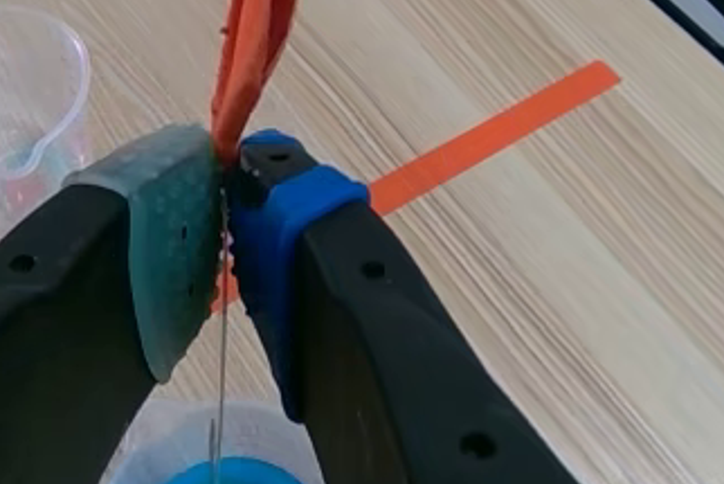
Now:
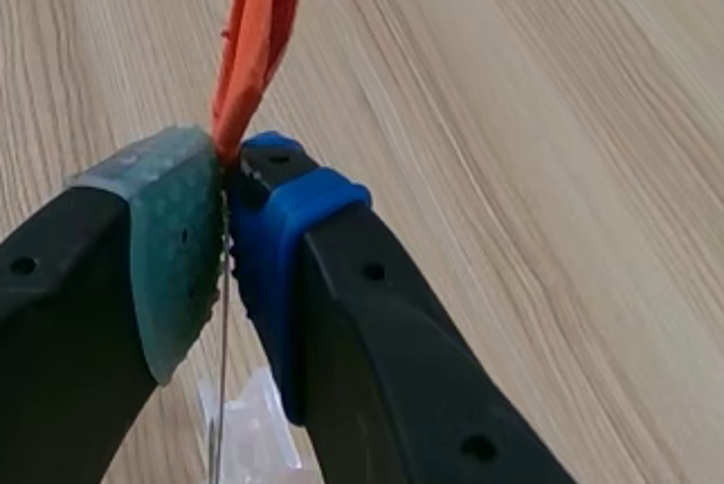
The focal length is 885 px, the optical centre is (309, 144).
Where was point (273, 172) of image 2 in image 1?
on the gripper
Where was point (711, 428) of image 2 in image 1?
[342, 15]
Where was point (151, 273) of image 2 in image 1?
on the gripper
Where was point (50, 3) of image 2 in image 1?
out of view
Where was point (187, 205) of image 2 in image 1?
on the gripper
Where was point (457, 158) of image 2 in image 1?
out of view
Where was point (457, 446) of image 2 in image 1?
on the gripper
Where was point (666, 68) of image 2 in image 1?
out of view
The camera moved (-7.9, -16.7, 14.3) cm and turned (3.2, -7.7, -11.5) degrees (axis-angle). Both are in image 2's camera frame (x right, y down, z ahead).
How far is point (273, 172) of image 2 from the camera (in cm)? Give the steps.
Match in image 1: it moves with the camera, so can't triangulate
Estimated depth ≈ 10.9 cm
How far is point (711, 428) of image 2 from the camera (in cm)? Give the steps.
Match in image 1: (342, 15)
Lens distortion: small
Corrected for the turn = (342, 15) rotated by (-3.2, 7.7, 11.5) degrees = (482, 84)
Shift in y = 84 − 428 = -344 px
Pixels from centre = 84 − 144 = -60 px
Depth = (focal length × move down − pixels from centre × move ahead) ÷ shift = (885 × (-16.7) − (-60) × 14.3) ÷ (-344) = (-14779.5 − (-858)) ÷ (-344) = -13921.5 ÷ (-344) = 40.5 cm
